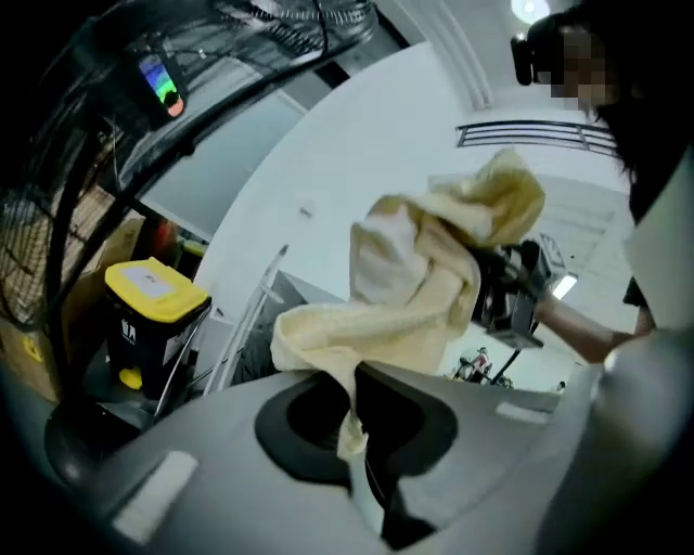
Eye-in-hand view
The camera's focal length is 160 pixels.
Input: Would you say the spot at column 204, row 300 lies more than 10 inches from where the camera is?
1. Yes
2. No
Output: 1
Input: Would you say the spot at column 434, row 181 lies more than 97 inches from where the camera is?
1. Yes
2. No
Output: 2
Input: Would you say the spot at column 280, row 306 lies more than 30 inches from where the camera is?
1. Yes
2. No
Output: 2
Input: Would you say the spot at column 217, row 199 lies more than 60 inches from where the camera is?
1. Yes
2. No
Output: 2
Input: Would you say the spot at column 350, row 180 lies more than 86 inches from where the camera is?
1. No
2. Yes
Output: 1
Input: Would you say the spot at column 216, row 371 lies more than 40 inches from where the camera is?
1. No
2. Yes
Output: 1
